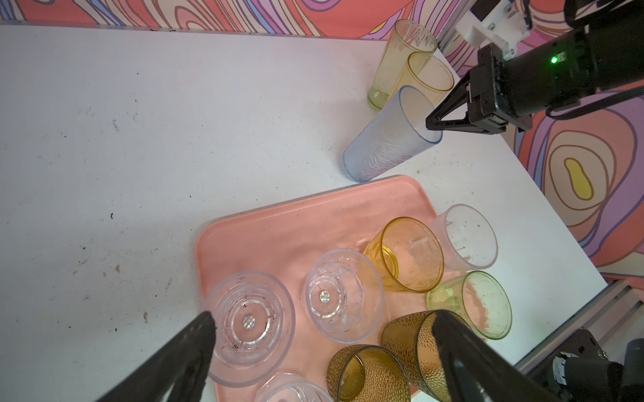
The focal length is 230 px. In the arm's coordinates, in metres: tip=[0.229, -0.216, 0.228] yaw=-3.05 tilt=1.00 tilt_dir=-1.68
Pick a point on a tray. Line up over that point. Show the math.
Tray: at (279, 215)
Spot straight below the gripper: (273, 328)
Error right in the picture ≈ -0.005 m (measured in the arm's xy plane; from this camera angle, the point appears right of the landing spot)
Error up in the picture ≈ 0.136 m
Picture right, in the arm's axes = (cos(yaw), sin(yaw)) = (cos(-3.05), sin(-3.05)) = (-0.996, -0.091)
Picture up, in the arm's axes = (-sin(yaw), cos(yaw)) = (0.091, -0.996)
Move = error right × picture right + error up × picture up = -0.005 × (-0.996, -0.091) + 0.136 × (0.091, -0.996) = (0.017, -0.135) m
Target = tip + move = (0.229, -0.216) + (0.017, -0.135) = (0.246, -0.351) m
Length of the move = √(0.017² + (-0.135)²) = 0.136 m
Lined up before moving (within 0.02 m)? 0.136 ≥ 0.02, so no
